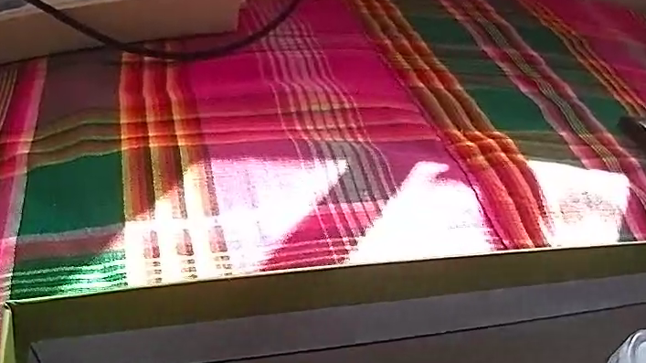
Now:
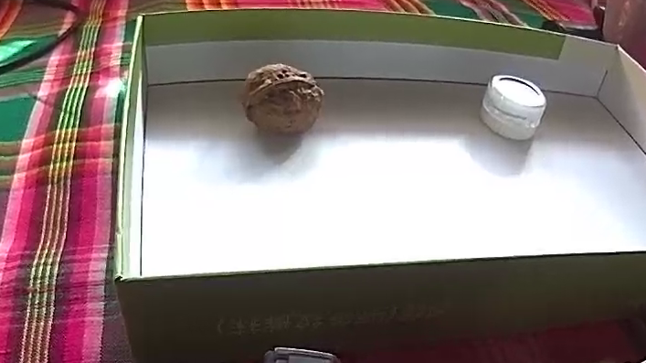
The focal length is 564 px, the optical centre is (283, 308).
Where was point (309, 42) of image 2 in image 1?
[318, 311]
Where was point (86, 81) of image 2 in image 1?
out of view
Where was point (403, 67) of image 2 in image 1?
[468, 319]
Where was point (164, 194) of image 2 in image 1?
out of view
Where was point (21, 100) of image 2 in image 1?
out of view
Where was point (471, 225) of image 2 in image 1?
out of view
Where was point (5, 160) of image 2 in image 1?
out of view
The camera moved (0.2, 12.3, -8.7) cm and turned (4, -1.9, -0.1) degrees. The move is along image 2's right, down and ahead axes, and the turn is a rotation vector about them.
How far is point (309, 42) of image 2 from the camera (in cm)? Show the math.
In image 1: (318, 311)
Lens distortion: too large to triangulate
Estimated depth ≈ 22.1 cm
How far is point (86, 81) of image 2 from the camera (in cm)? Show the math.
In image 1: out of view, so can't triangulate
Estimated depth ≈ 23.2 cm
